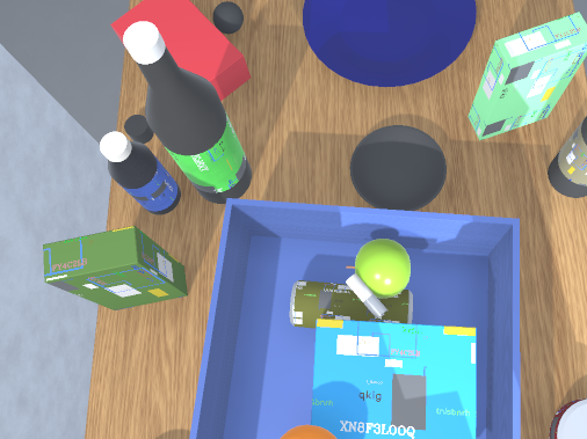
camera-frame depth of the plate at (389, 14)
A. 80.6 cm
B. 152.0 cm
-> A
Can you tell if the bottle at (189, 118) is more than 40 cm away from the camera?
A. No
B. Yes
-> B
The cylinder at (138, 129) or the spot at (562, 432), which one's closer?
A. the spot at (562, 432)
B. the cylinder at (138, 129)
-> A
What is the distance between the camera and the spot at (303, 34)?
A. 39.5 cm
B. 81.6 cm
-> B
